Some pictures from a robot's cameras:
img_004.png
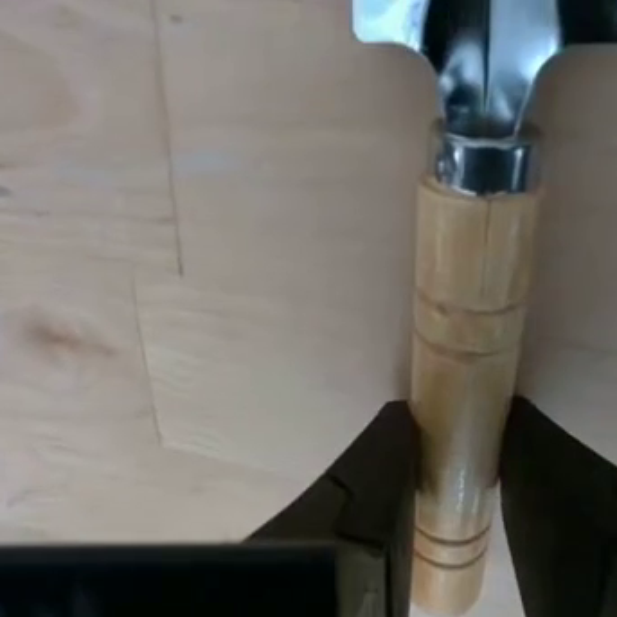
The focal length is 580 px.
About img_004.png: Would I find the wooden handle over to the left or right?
right
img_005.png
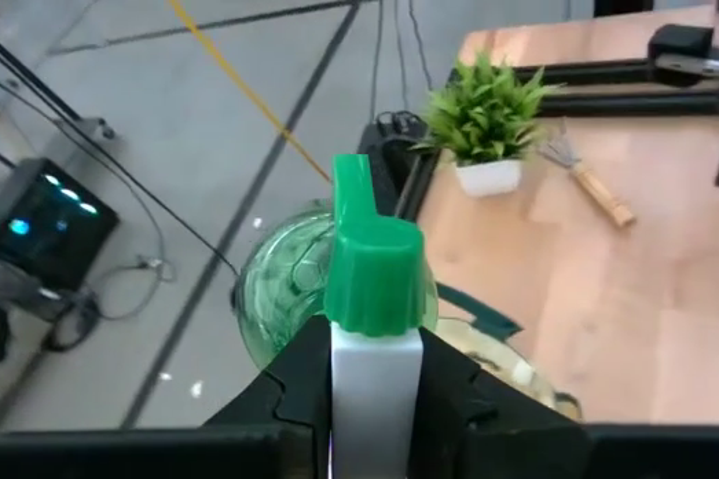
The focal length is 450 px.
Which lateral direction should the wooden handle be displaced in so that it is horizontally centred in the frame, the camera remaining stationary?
left
